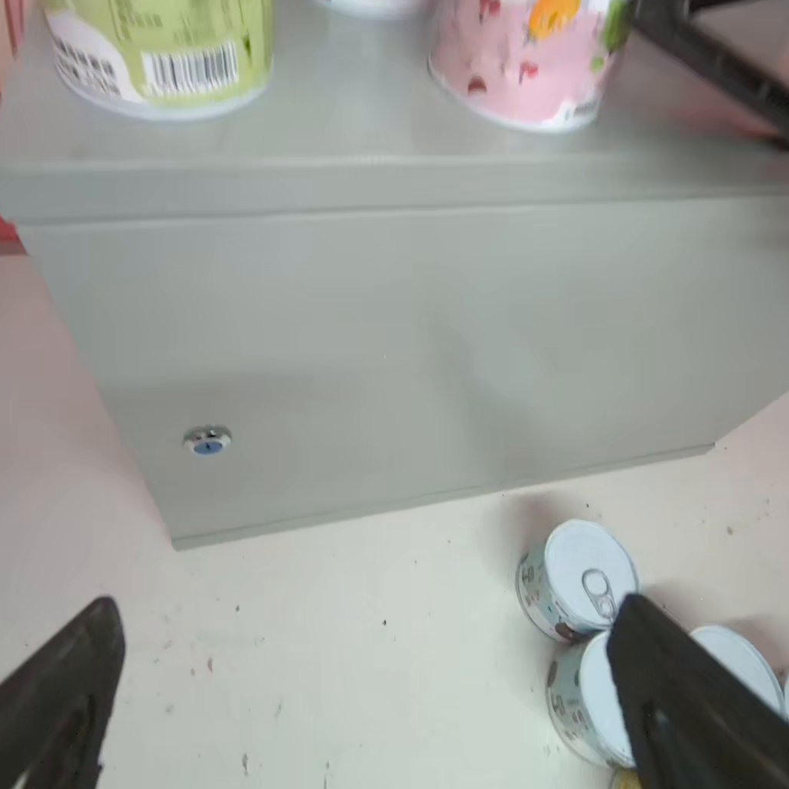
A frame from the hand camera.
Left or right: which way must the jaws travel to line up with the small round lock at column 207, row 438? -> left
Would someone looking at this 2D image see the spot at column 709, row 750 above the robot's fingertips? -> no
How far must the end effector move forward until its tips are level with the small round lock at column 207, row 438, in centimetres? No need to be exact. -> 18
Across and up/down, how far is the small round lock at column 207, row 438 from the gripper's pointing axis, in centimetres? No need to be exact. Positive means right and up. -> [-9, -9]
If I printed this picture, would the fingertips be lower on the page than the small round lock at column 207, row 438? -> yes
